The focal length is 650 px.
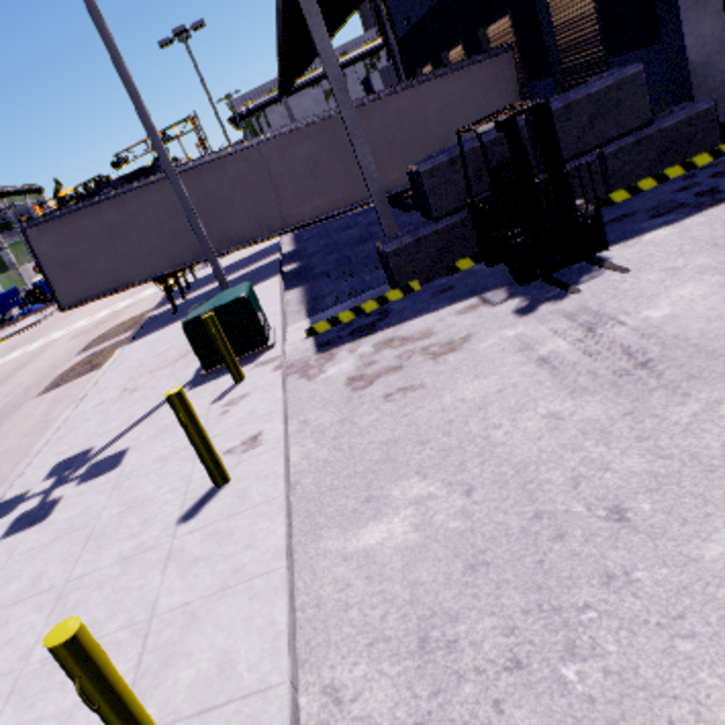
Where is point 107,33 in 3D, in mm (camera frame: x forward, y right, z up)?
(11739, -4442, 5540)

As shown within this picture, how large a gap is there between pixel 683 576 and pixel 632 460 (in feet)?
4.37

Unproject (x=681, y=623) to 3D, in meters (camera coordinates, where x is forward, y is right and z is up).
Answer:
(3.50, 1.68, -1.41)

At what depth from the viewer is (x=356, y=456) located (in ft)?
22.4

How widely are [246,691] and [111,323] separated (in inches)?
1079

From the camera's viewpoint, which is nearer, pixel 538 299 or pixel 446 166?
pixel 538 299

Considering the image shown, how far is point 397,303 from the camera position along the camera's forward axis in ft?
38.9

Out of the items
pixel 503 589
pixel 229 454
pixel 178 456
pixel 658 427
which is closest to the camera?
pixel 503 589

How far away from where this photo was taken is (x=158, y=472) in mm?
8215

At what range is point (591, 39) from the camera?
54.7ft

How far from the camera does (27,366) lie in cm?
2740

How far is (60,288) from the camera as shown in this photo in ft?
67.0

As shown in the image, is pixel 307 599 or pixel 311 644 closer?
pixel 311 644

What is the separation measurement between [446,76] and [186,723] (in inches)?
777

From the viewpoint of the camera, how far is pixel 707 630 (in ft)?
11.2

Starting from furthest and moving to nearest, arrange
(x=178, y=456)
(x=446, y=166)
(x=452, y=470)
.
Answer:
(x=446, y=166) → (x=178, y=456) → (x=452, y=470)

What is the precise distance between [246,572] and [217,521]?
118 centimetres

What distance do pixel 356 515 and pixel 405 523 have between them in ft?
1.88

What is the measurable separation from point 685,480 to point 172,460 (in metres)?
6.11

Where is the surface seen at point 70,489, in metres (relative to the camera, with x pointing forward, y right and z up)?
(8.99, -4.28, -1.86)

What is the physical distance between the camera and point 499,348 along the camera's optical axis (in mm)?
8099

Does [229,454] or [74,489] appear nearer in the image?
[229,454]

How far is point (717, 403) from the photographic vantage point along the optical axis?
534 cm
